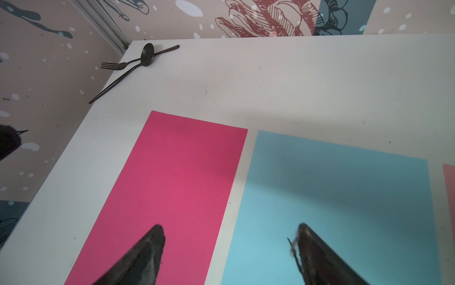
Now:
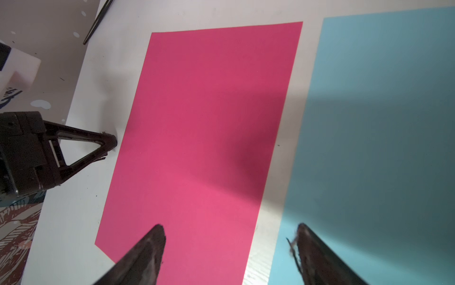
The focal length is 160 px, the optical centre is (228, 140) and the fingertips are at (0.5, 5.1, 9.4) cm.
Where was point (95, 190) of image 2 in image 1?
[73, 233]
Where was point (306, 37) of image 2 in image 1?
[249, 139]
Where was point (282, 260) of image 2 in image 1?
[235, 272]
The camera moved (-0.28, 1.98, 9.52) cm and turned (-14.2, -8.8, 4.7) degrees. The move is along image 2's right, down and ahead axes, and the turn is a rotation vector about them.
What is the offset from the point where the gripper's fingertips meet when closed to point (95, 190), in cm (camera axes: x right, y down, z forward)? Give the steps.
Match in image 1: (73, 233)
Lens distortion: small
Without the rotation = (73, 233) rotated by (14.2, 8.8, -4.7) degrees = (132, 187)
Shift in x = 132 - 95 = 37 px
Pixels from centre = 132 - 228 = -96 px
Depth = (focal length · move right - pixels from centre · move ahead) / shift = (160 · (-0.28) - (-96) · 9.52) / 37 = (-44.8 - (-913.92)) / 37 = 869.12 / 37 = 23.5 cm
Right of the camera ≈ -19.6 cm
Down from the camera ≈ 6.9 cm
From the fingertips = (right, down, depth) - fingertips = (-19.6, 6.9, 23.5) - (0.5, 5.1, 9.4) = (-20.1, 1.8, 14.1) cm
Is that point where the fingertips would close? no
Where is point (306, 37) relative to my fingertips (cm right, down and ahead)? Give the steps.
Match in image 1: (249, 139)
Lens distortion: small, but non-square pixels can throw off triangulation
Estimated depth ≈ 15.0 cm
Right of the camera ≈ 7.4 cm
Down from the camera ≈ -9.1 cm
From the fingertips = (right, down, depth) - fingertips = (7.4, -9.1, 15.0) - (0.5, 5.1, 9.4) = (6.9, -14.2, 5.6) cm
Is that point where the fingertips would close? no
